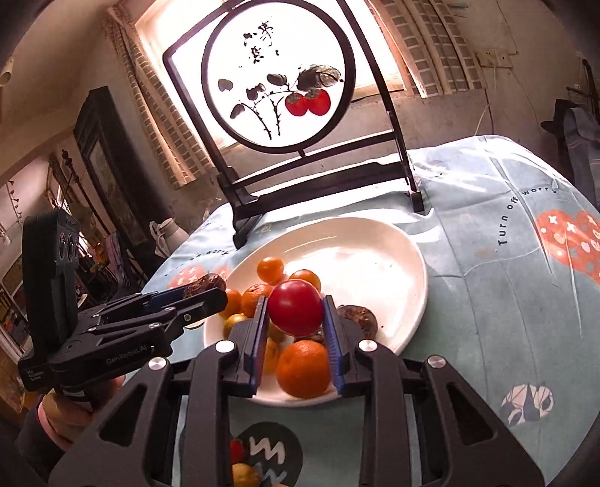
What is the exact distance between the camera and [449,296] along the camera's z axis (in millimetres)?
180

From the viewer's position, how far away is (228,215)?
0.64 m

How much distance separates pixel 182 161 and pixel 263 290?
1095 millimetres

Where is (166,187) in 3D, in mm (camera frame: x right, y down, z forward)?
(-900, -389, 1370)

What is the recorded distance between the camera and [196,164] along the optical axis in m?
1.08

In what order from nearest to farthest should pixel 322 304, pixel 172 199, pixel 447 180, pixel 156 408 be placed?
pixel 156 408, pixel 322 304, pixel 447 180, pixel 172 199

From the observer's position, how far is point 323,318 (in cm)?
10.9

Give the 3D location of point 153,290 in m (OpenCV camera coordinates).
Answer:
(-0.317, 0.101, 0.431)

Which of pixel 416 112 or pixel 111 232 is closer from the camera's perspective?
pixel 416 112

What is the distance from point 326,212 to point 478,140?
407 mm

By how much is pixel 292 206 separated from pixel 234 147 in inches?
30.42

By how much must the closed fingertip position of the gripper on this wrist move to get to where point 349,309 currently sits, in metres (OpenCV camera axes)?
(0.043, 0.019, 0.059)

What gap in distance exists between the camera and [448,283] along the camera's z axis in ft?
0.62

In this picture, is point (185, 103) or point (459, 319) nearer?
point (459, 319)

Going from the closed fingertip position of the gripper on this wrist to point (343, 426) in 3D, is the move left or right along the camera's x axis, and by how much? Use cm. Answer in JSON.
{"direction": "right", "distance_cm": 3.4}

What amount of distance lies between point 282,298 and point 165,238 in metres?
1.07

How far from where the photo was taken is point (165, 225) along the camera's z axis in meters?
0.96

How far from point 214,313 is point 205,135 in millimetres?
384

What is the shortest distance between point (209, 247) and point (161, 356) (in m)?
0.44

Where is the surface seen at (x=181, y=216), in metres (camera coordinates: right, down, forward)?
(-0.820, -0.199, 1.483)

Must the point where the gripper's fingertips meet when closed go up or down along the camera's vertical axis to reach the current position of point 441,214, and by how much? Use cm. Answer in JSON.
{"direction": "up", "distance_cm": 7.8}

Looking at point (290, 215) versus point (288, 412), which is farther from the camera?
point (290, 215)

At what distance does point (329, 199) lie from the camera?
458 millimetres

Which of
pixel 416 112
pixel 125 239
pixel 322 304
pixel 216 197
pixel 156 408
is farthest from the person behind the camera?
pixel 125 239

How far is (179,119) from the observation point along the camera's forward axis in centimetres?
93.9

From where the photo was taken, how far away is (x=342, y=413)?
0.14 metres

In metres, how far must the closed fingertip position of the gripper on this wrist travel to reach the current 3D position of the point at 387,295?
0.13
